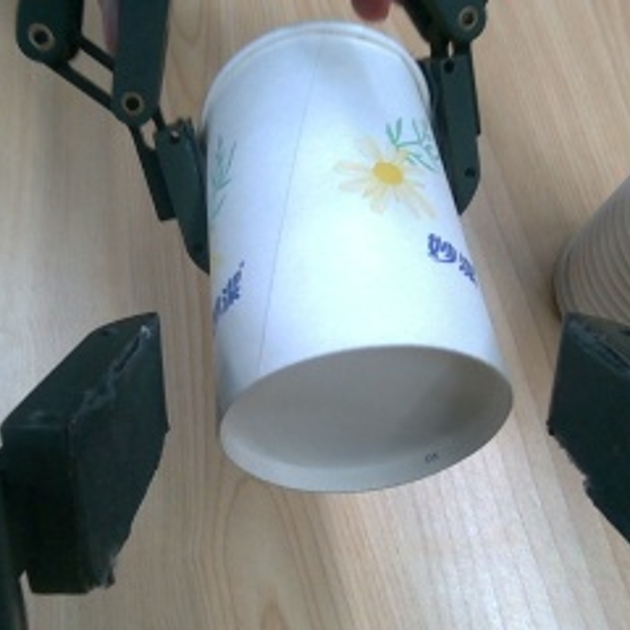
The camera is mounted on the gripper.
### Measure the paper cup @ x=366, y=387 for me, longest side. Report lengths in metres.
0.102 metres or so.

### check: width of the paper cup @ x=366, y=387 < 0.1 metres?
yes

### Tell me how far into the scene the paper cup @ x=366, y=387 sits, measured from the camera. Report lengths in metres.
I'd say 0.096 metres.

